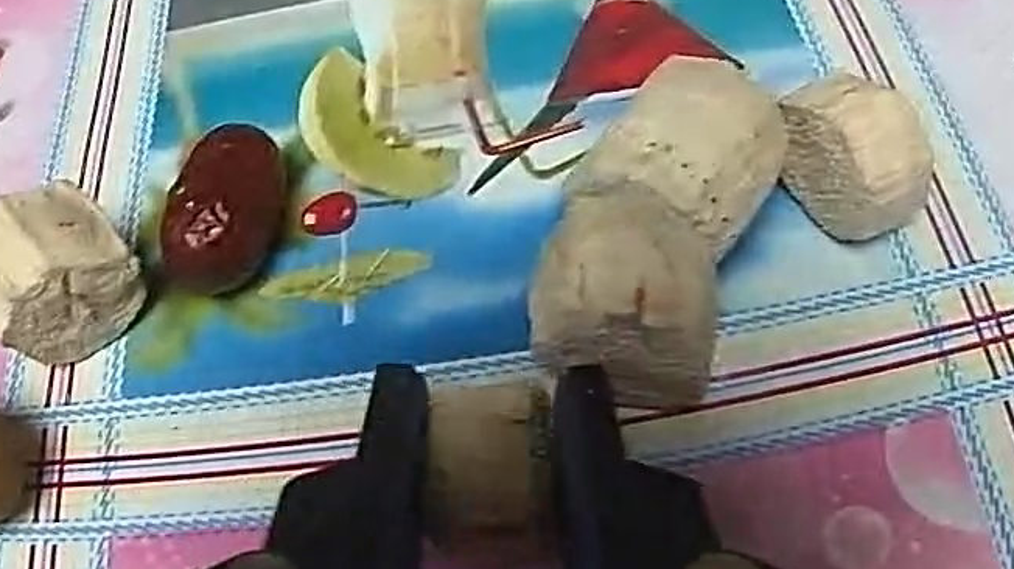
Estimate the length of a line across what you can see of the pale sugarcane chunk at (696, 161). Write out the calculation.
Physical size ≈ 2.4 cm
Opposite edges: (623, 110), (761, 206)
Apparent size = √((761 − 623)² + (206 − 110)²) = 168 px
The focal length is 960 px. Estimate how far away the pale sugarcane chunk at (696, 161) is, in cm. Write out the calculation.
Depth = focal length × physical size ÷ apparent size = 960 × 2.4 ÷ 168 = 13.7 cm
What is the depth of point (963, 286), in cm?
13.5
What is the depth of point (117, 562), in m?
0.12
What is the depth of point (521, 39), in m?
0.18
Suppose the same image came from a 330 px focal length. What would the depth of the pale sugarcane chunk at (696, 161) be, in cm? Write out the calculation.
Depth = focal length × physical size ÷ apparent size = 330 × 2.4 ÷ 168 = 4.7 cm
